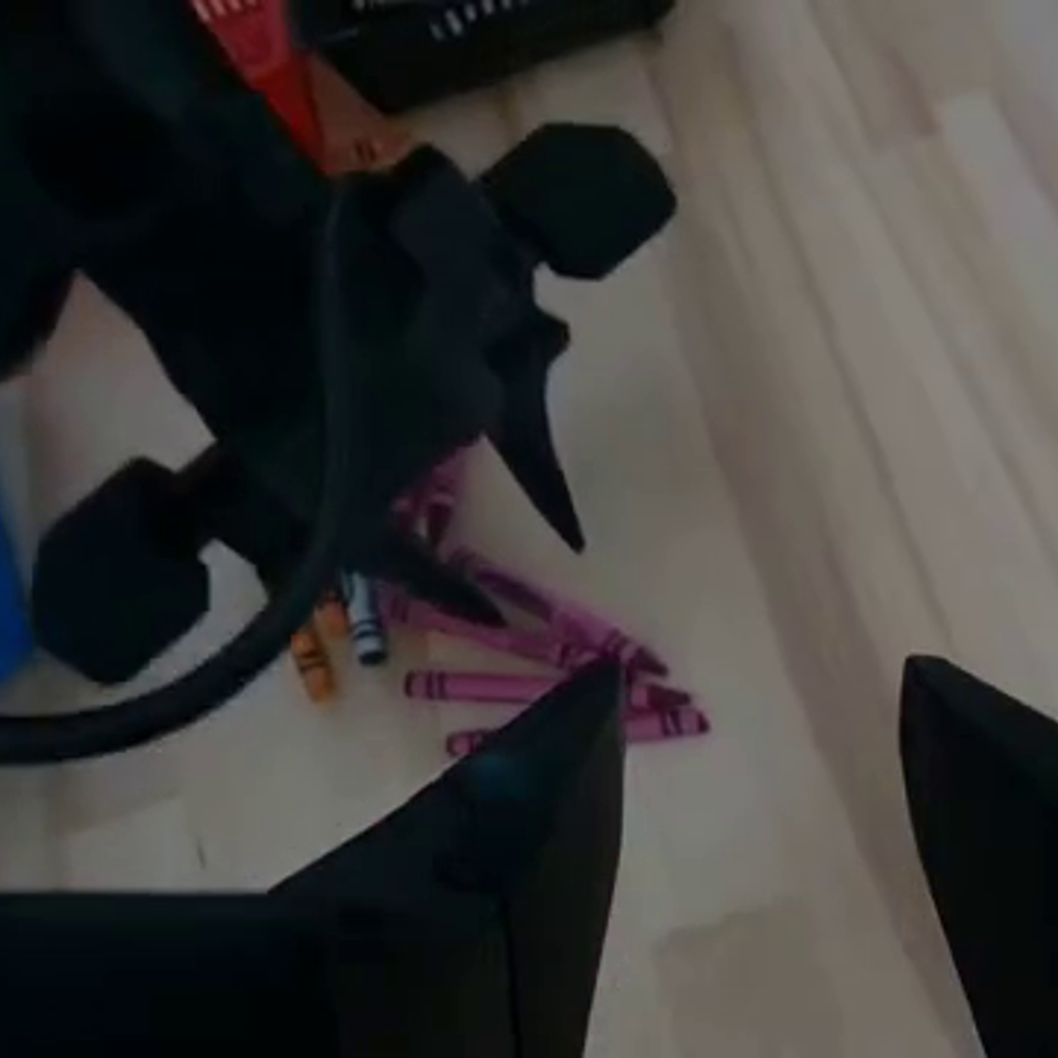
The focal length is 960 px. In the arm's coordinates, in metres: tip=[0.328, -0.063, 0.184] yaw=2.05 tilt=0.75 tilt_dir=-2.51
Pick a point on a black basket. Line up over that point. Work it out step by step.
Black basket: at (415, 48)
Going straight down, the gripper lands at: (800, 825)
Gap right in the picture ~ -0.131 m
Gap up in the picture ~ 0.277 m
Picture right, in the arm's axes = (cos(yaw), sin(yaw)) = (cos(2.05), sin(2.05)) = (-0.461, 0.887)
Picture up, in the arm's axes = (-sin(yaw), cos(yaw)) = (-0.887, -0.461)
Move = gap right * picture right + gap up * picture up = -0.131 * (-0.461, 0.887) + 0.277 * (-0.887, -0.461) = (-0.185, -0.244) m
Goal = tip + move = (0.328, -0.063) + (-0.185, -0.244) = (0.143, -0.307) m
Length of the move = sqrt((-0.185)**2 + (-0.244)**2) = 0.306 m
Lined up to begin with (within 0.02 m)? 0.306 >= 0.02, so no
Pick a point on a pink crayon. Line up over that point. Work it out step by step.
Pink crayon: at (671, 724)
Going straight down, the gripper lands at: (800, 825)
Gap right in the picture ~ -0.038 m
Gap up in the picture ~ 0.030 m
Picture right, in the arm's axes = (cos(yaw), sin(yaw)) = (cos(2.05), sin(2.05)) = (-0.461, 0.887)
Picture up, in the arm's axes = (-sin(yaw), cos(yaw)) = (-0.887, -0.461)
Move = gap right * picture right + gap up * picture up = -0.038 * (-0.461, 0.887) + 0.030 * (-0.887, -0.461) = (-0.009, -0.048) m
Goal = tip + move = (0.328, -0.063) + (-0.009, -0.048) = (0.319, -0.111) m
Length of the move = sqrt((-0.009)**2 + (-0.048)**2) = 0.049 m
Lined up to begin with (within 0.02 m)? 0.049 >= 0.02, so no
